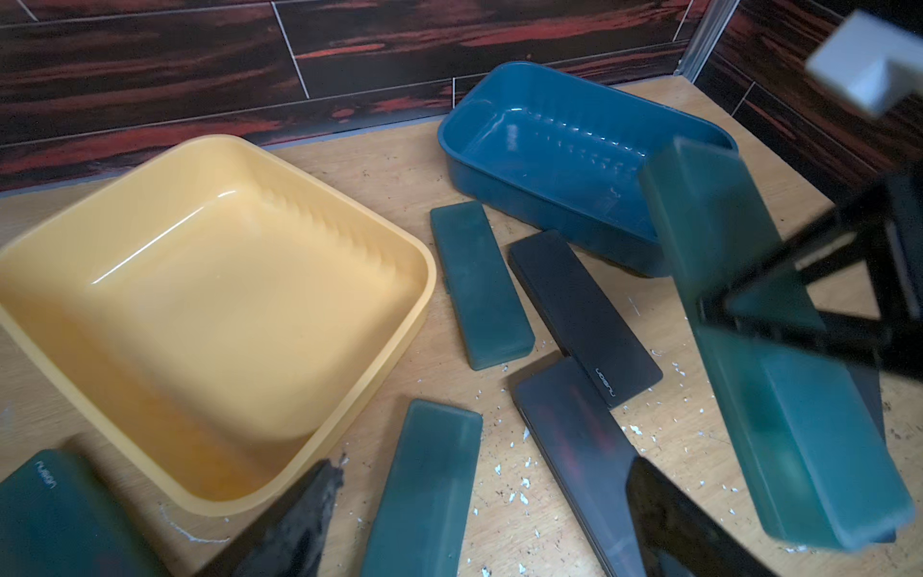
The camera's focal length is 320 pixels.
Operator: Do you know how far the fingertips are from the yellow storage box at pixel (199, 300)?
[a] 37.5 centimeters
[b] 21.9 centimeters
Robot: [a] 37.5 centimeters
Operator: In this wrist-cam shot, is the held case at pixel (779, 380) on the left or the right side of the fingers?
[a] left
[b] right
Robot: [b] right
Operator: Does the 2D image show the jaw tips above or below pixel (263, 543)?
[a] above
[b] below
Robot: [a] above
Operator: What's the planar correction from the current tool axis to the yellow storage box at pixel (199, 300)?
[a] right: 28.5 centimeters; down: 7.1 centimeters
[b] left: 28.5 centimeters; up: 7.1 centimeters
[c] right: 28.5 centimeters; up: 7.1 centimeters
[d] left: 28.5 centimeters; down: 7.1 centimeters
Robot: [d] left: 28.5 centimeters; down: 7.1 centimeters
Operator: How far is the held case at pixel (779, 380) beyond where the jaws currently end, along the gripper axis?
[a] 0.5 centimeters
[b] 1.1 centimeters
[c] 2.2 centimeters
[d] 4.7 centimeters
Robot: [d] 4.7 centimeters
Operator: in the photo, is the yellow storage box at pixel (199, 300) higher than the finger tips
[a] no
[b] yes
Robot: [b] yes
